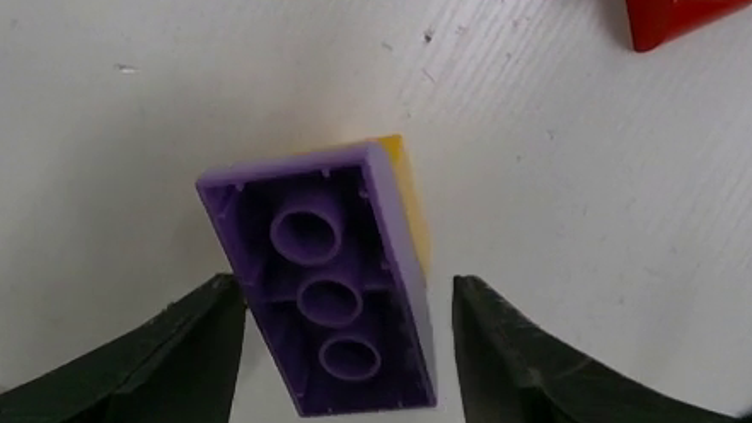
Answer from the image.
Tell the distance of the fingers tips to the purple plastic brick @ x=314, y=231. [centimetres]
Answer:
2.8 cm.
